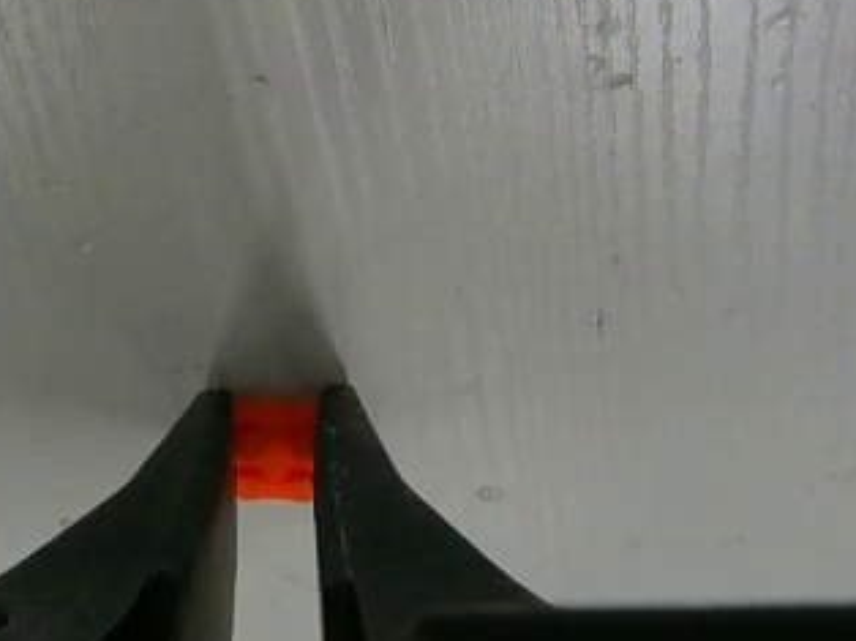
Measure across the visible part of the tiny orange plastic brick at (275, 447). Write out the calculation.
True span ≈ 1.5 cm
Edge pixels: (275, 396), (275, 500)
Apparent span = 500 − 396 = 104 px
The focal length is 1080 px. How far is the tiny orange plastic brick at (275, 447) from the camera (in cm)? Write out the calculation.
Distance from the camera = focal length × true span / apparent span = 1080 × 1.5 / 104 = 15.6 cm
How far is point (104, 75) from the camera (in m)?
0.12
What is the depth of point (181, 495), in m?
0.10
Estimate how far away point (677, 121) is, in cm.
12.5
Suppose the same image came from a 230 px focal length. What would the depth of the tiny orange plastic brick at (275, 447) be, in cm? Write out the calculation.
Distance from the camera = focal length × true span / apparent span = 230 × 1.5 / 104 = 3.3 cm
